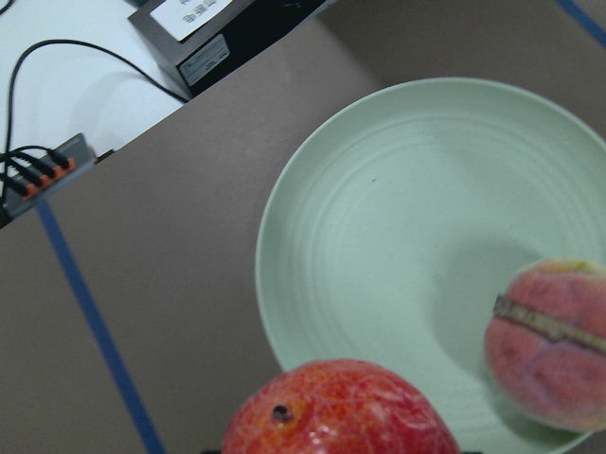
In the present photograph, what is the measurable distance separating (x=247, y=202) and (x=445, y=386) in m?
0.176

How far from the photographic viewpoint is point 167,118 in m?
0.346

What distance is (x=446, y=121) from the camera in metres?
0.301

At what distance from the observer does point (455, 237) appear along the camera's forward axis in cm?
28.3

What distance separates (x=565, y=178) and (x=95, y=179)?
0.334 m

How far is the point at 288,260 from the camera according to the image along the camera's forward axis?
28.1 centimetres

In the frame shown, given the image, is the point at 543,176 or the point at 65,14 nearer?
the point at 543,176

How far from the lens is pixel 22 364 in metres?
0.303

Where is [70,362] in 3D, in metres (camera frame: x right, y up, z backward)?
(-0.160, -0.094, -0.299)

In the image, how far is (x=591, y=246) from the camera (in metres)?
0.265

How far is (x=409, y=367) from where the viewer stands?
0.858ft

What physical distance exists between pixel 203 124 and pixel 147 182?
0.202 feet

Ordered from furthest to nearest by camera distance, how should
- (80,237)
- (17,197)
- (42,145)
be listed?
(42,145), (17,197), (80,237)

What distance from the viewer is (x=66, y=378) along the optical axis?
29.6cm

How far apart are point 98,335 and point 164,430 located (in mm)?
80

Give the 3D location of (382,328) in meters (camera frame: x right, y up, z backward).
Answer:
(0.049, -0.064, -0.270)

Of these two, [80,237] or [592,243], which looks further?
[80,237]

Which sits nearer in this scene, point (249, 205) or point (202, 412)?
point (202, 412)

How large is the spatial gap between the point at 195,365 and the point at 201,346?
12 mm

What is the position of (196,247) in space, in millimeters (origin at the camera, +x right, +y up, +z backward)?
(-76, -16, -311)

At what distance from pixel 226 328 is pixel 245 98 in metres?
0.175

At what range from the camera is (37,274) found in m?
0.322

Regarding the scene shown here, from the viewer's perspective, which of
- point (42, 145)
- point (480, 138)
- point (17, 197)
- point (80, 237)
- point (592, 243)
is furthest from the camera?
point (42, 145)
